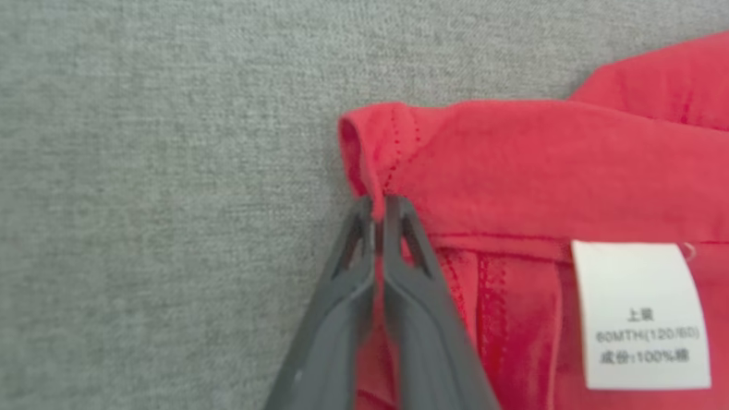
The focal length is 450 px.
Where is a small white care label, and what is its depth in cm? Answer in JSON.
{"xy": [644, 331], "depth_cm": 9.2}
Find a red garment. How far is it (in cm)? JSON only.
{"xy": [664, 160], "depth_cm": 10.6}
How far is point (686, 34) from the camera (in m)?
0.153
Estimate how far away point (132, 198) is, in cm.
8.5
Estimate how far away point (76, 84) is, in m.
0.085
